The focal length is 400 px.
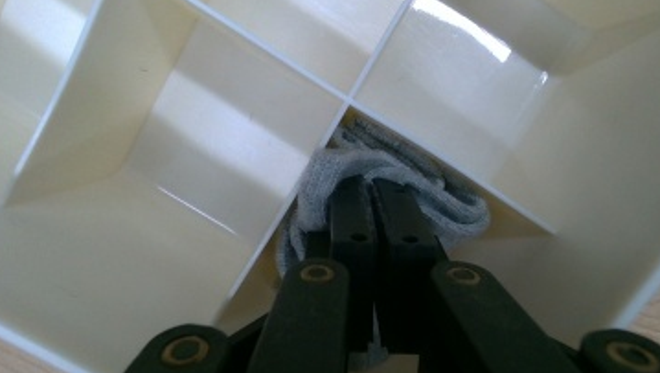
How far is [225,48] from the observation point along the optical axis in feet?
0.438

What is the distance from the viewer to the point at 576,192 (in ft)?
0.306

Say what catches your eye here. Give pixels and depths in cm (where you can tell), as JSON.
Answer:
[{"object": "divider walls", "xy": [129, 162], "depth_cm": 14.0}, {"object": "bunched grey cloth", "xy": [438, 203]}]

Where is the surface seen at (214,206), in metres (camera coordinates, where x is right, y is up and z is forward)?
(-0.041, -0.007, 0.142)

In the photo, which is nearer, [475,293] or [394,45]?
[475,293]

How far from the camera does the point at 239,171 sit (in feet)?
0.460

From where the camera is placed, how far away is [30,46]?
13.5 centimetres

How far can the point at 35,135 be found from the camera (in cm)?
9.1

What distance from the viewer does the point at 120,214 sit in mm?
122

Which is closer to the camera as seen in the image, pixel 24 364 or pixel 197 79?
pixel 197 79

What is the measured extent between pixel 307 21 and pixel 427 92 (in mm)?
46

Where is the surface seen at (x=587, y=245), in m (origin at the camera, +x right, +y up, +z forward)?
(0.053, -0.012, 0.081)

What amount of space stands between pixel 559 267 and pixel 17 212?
126mm

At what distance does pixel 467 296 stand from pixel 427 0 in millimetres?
103

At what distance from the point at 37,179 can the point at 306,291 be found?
0.263ft

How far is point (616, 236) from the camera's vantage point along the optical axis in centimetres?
7.5

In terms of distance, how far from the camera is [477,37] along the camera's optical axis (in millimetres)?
131

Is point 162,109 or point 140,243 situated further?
point 162,109
